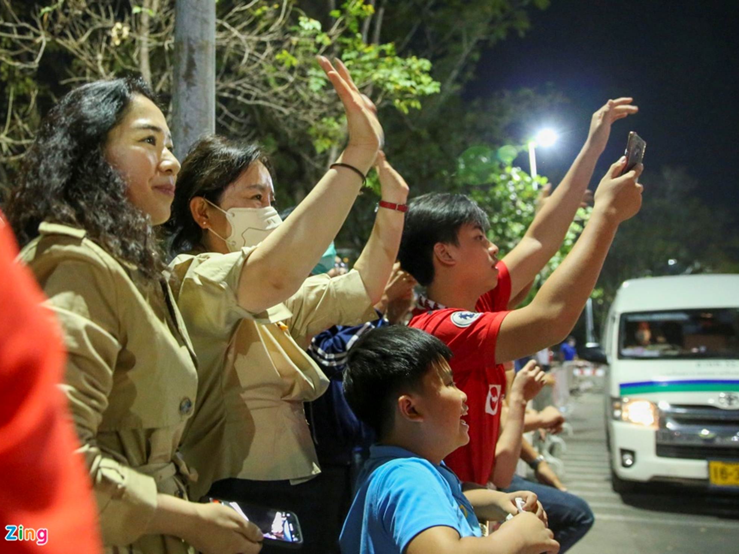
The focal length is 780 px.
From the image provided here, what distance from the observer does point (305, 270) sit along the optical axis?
1788 millimetres

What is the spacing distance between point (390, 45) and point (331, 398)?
24.7 feet

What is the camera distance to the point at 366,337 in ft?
7.90

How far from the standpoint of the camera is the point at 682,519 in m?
7.27

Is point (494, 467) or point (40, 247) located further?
point (494, 467)

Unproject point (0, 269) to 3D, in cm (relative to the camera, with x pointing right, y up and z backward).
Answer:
(-35, 1, -75)

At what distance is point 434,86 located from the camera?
9737mm

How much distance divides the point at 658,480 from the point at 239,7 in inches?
253

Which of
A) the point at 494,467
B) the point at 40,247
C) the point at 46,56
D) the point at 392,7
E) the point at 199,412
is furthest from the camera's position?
the point at 392,7

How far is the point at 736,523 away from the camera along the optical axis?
7073 mm

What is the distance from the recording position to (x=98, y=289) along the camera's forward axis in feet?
4.93

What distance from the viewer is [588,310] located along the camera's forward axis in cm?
3766

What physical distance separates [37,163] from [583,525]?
2.62 metres

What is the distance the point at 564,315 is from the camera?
95.3 inches

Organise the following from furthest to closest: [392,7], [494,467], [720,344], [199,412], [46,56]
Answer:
[392,7], [46,56], [720,344], [494,467], [199,412]

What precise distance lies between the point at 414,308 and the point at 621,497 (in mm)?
6091

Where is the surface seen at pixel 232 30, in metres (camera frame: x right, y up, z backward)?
(-1.40, 2.52, -7.98)

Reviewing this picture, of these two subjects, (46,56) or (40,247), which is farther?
(46,56)

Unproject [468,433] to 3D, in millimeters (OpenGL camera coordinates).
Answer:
(348, -549, -2749)

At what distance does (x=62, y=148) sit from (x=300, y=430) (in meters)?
1.08

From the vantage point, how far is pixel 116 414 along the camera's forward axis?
158 centimetres

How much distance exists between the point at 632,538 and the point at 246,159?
553 centimetres

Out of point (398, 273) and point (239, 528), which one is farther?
point (398, 273)
